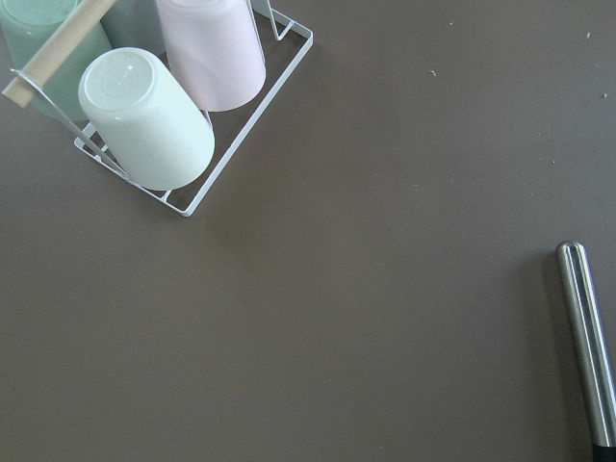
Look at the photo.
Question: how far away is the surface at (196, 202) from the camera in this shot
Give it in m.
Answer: Around 0.426 metres

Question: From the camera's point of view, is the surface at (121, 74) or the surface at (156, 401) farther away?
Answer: The surface at (156, 401)

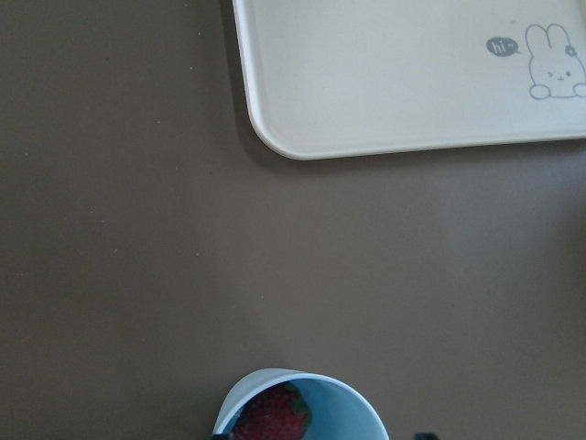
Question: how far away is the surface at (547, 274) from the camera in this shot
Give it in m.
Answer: Around 0.299 metres

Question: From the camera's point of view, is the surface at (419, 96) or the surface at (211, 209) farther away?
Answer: The surface at (419, 96)

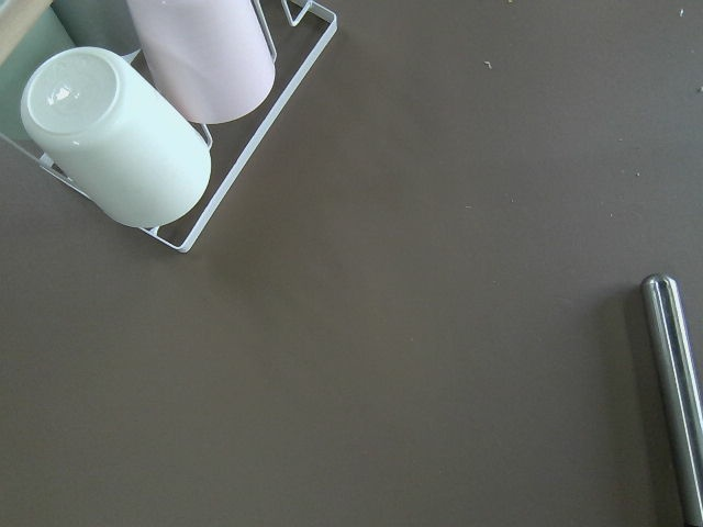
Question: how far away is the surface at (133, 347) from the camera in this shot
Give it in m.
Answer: Around 0.377 metres

